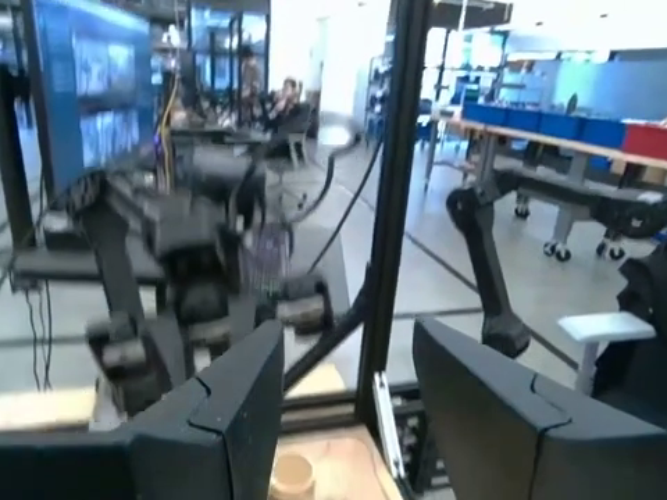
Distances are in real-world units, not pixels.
Measured point to point, point (506, 225) and point (609, 159) are 1.33 m apart.
The estimated depth of point (317, 22) from the camera is 5.08 m.
Depth comparison of point (506, 225) and point (71, 90): the farther is point (506, 225).
